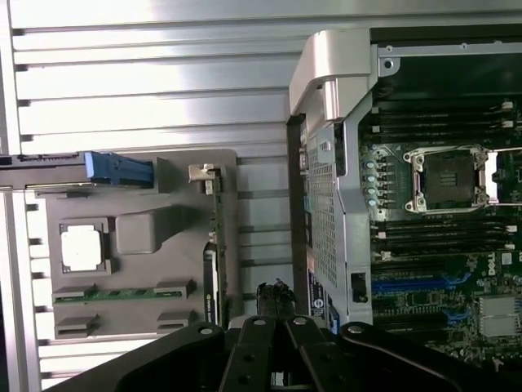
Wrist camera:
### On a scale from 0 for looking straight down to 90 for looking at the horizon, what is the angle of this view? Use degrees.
1

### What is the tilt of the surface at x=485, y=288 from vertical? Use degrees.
87

